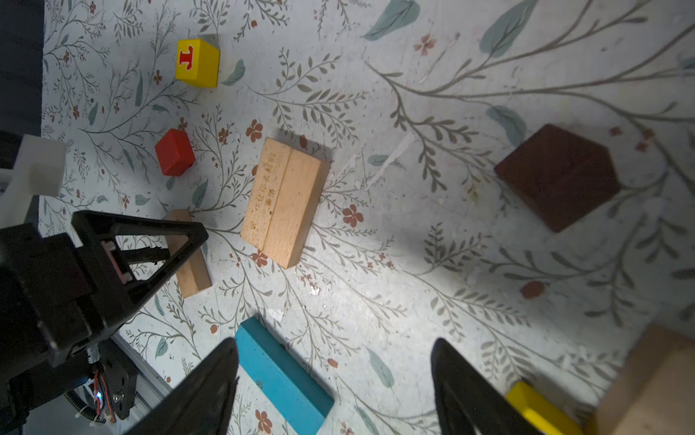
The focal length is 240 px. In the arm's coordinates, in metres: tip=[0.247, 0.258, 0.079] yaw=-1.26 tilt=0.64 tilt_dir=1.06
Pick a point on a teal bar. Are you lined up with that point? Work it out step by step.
Teal bar: pixel (300, 399)
Going straight down, the gripper lands at: (381, 294)
Error right in the picture ≈ -0.055 m
Error up in the picture ≈ -0.075 m
Picture right, in the arm's axes = (cos(yaw), sin(yaw)) = (cos(-1.26), sin(-1.26)) = (0.306, -0.952)
Picture up, in the arm's axes = (-sin(yaw), cos(yaw)) = (0.952, 0.306)
Move = error right * picture right + error up * picture up = -0.055 * (0.306, -0.952) + (-0.075) * (0.952, 0.306) = (-0.088, 0.029) m
Goal = tip + move = (0.247, 0.258) + (-0.088, 0.029) = (0.159, 0.287) m
Distance to move = sqrt((-0.088)^2 + 0.029^2) = 0.093 m
Lined up (within 0.02 m)? 0.093 >= 0.02, so no
